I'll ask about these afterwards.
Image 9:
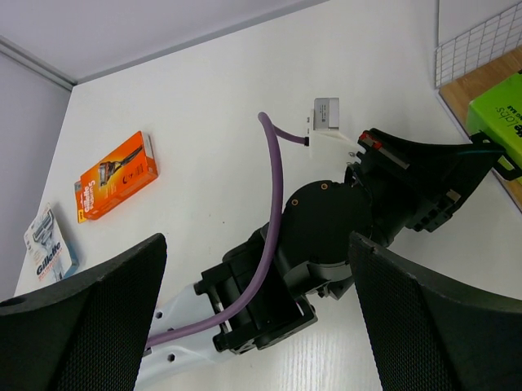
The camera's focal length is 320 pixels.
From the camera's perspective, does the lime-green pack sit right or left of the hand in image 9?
right
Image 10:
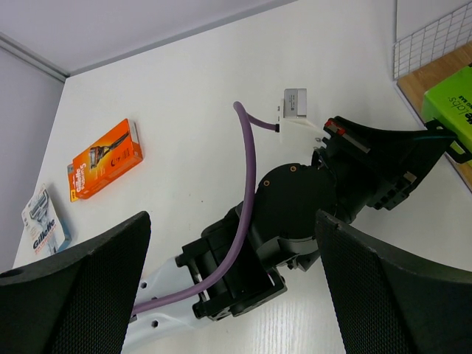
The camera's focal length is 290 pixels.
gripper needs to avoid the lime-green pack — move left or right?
left
